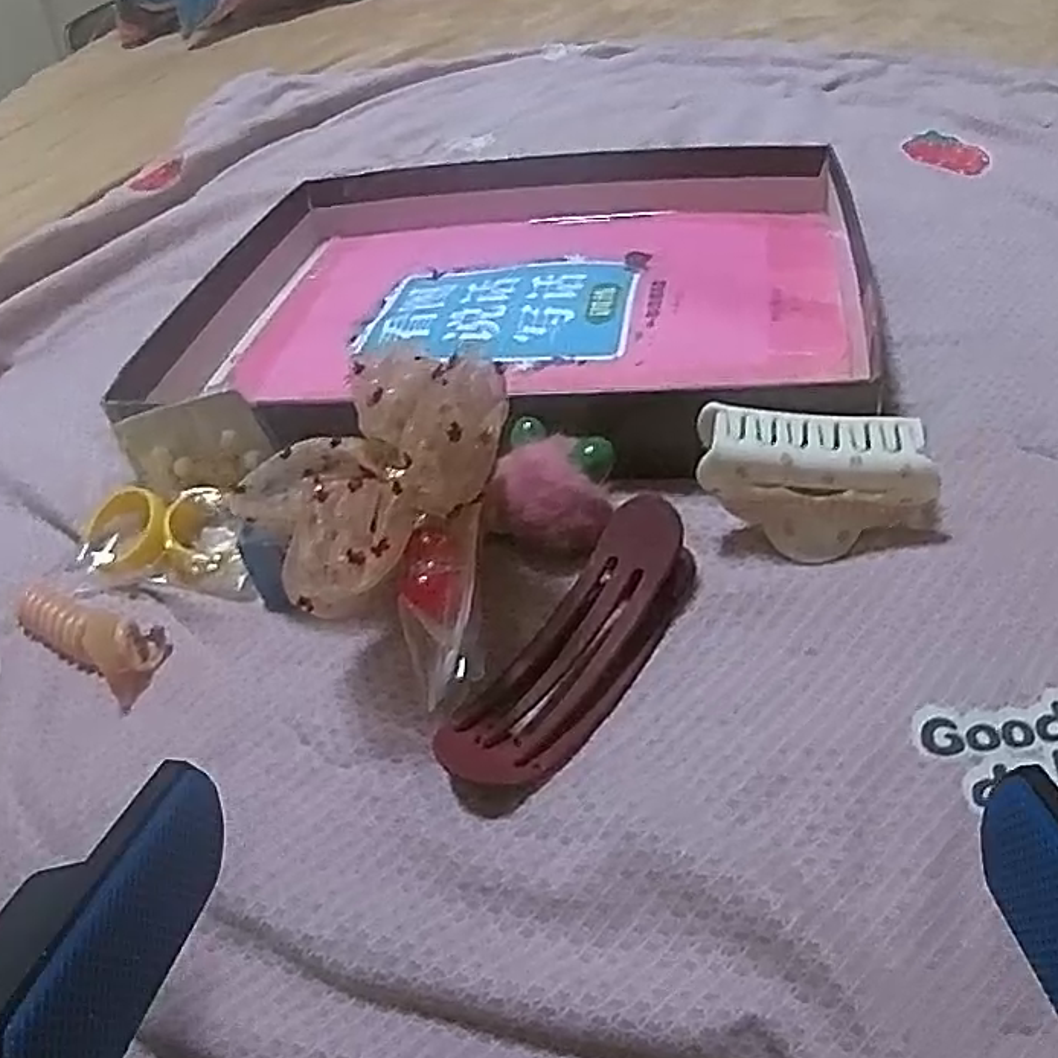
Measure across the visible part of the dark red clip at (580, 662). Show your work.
Real size: about 3.3 cm
Edges: (541, 627), (622, 699)
Size in pixels = sqrt((622 - 541)^2 + (699 - 627)^2) = 108 px
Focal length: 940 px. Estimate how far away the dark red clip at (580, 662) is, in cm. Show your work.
Distance from the camera = focal length * real size / size in pixels = 940 * 3.3 / 108 = 28.7 cm
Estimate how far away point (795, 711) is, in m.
0.249
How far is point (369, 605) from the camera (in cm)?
29.8
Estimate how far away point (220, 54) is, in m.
1.145
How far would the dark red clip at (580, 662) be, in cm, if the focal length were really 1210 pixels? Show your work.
Distance from the camera = focal length * real size / size in pixels = 1210 * 3.3 / 108 = 37.0 cm
